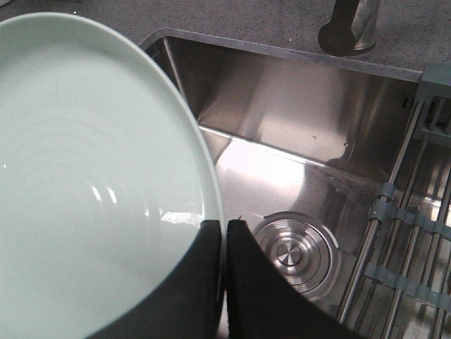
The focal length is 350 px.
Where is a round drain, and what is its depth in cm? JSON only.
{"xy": [293, 251], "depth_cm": 50.3}
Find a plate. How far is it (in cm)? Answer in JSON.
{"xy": [92, 183], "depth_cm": 16.0}
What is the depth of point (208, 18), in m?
0.55
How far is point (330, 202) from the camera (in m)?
0.54
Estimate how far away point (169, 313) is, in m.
0.07
